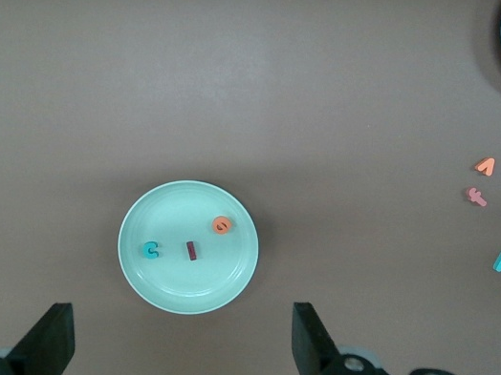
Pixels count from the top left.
I need the approach-axis distance from the fingertips to the green plate at (x=173, y=215).
1) 368 millimeters
2) 1544 millimeters
3) 594 millimeters
4) 957 millimeters
Answer: 1
In order to align with the green plate at (x=173, y=215), should the arm translate left or right?
1) left
2) right
Answer: 1
